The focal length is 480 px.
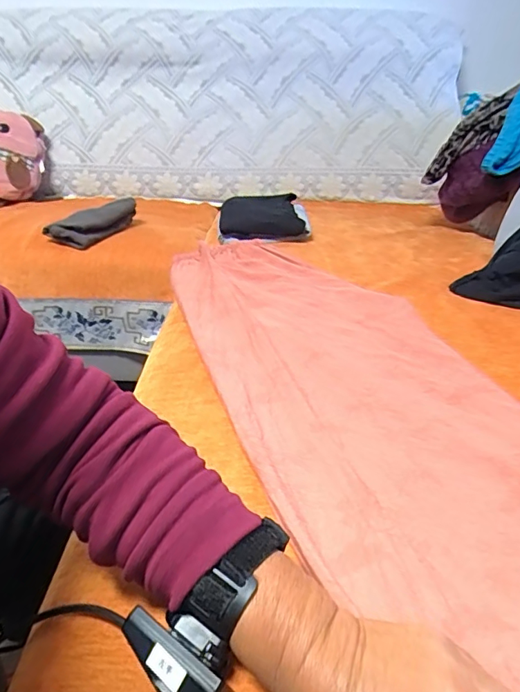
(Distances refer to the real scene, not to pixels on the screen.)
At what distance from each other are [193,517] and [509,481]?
28.0 centimetres

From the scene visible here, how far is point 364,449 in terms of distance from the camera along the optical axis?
437 mm

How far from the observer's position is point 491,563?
1.114ft

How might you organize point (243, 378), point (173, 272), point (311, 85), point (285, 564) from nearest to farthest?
point (285, 564) < point (243, 378) < point (173, 272) < point (311, 85)

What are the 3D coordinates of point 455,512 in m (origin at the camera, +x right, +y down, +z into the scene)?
(0.155, 0.133, 0.380)

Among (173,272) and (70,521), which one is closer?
(70,521)

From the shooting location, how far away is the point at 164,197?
150.5 cm

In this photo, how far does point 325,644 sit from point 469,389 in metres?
0.332

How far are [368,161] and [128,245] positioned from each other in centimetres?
88.3

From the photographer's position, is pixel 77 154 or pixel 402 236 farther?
pixel 77 154

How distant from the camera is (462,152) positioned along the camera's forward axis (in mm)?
1102

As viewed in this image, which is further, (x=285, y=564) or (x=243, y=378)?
(x=243, y=378)

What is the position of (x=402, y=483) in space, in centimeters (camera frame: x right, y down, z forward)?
(11.9, 11.5, 40.3)

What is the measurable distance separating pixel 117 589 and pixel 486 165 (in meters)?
1.052

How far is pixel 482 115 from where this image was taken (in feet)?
3.570

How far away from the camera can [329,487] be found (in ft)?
1.309

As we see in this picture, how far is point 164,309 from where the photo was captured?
1.009 m

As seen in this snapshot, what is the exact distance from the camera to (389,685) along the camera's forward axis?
229 millimetres

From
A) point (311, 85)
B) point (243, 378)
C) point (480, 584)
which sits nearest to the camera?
point (480, 584)

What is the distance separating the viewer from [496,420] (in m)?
0.457

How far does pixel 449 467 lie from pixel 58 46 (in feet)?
5.878

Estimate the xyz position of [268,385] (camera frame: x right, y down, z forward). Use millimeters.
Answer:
(9, 43, 526)

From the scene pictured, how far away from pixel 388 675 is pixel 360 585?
0.303 ft
